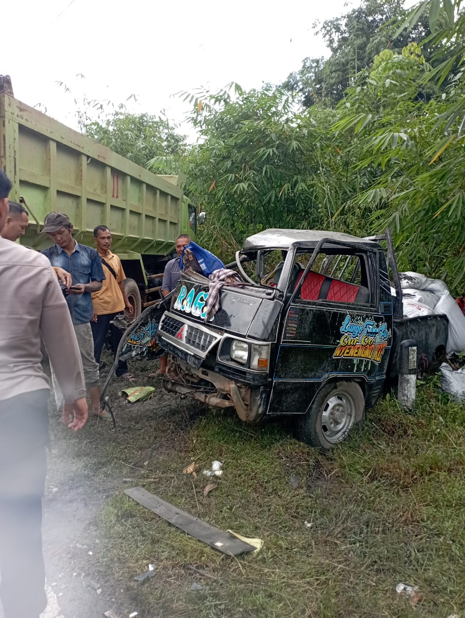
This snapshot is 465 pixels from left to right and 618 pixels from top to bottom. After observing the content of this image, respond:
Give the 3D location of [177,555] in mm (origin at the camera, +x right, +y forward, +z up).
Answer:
(-304, 2633, -1377)

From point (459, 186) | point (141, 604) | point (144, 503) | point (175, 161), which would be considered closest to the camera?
point (141, 604)

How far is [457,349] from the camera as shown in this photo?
543 centimetres

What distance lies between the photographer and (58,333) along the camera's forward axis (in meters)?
1.85

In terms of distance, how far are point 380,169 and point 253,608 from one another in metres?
7.49

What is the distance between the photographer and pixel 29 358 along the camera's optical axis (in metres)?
1.79

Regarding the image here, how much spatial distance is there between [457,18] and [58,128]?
383 cm

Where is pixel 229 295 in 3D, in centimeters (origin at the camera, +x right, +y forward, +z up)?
(-2, 376, 11)

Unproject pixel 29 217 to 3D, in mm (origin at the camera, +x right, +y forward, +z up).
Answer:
(-1966, 4578, 887)

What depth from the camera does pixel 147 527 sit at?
286 centimetres

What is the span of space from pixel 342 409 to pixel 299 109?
21.4 feet

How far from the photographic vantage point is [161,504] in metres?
3.10

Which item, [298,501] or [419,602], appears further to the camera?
[298,501]

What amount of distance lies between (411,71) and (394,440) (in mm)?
5868

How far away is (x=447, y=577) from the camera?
245 centimetres

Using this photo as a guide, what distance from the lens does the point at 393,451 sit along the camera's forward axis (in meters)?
3.76

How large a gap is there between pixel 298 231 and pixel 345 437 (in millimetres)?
1843

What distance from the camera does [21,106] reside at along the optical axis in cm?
436

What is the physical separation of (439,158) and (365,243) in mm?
1917

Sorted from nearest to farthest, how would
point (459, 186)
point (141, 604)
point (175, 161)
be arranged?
1. point (141, 604)
2. point (459, 186)
3. point (175, 161)

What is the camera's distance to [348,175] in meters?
8.20

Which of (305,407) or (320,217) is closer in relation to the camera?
(305,407)

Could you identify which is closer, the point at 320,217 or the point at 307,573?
the point at 307,573
